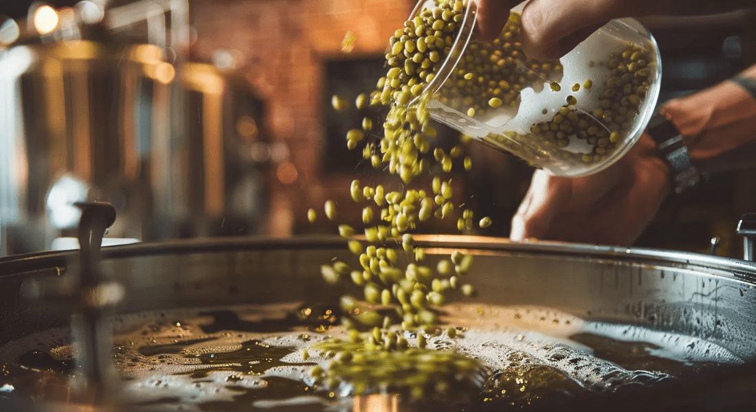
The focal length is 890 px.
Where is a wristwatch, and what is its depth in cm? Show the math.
Location: (673, 152)
Edge pixels: (656, 114), (690, 187)
Span in pixels = sqrt((690 - 656)^2 + (187 - 114)^2) = 81 px
Actual span: about 6.0 cm
Distance from the camera = focal length * actual span / span in pixels = 890 * 6.0 / 81 = 65.9 cm
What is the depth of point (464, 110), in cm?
47.2
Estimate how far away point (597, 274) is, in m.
0.534
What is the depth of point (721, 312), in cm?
47.7
